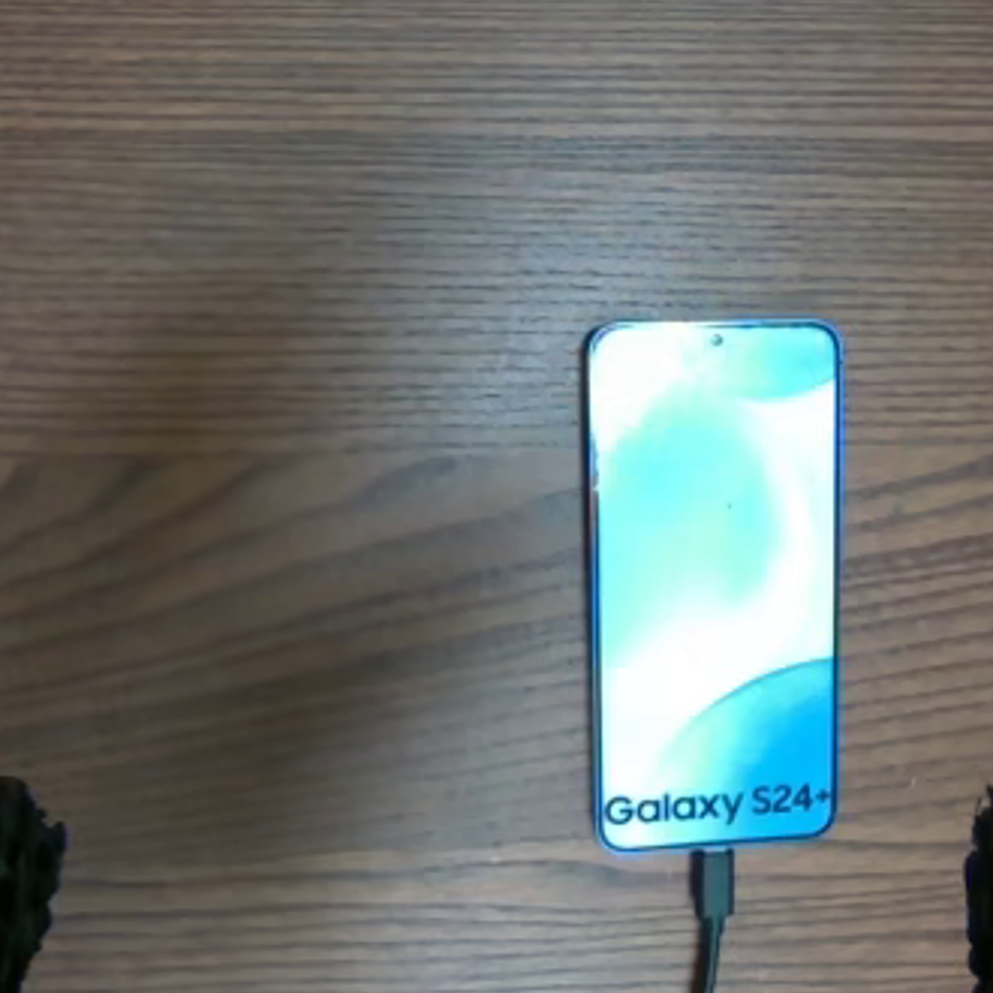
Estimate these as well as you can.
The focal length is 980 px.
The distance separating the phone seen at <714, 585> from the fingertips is twenty centimetres.
